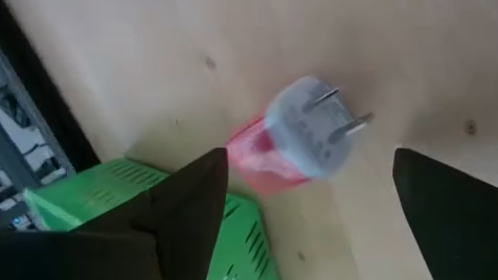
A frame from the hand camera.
> Please tell me how far I should go up or down in the gripper's frame to center on the pink-and-white plug adapter. (in metres)
up by 0.011
> What lateral offset do the fingertips have to make up to be aligned with the pink-and-white plug adapter in metres?
left by 0.003
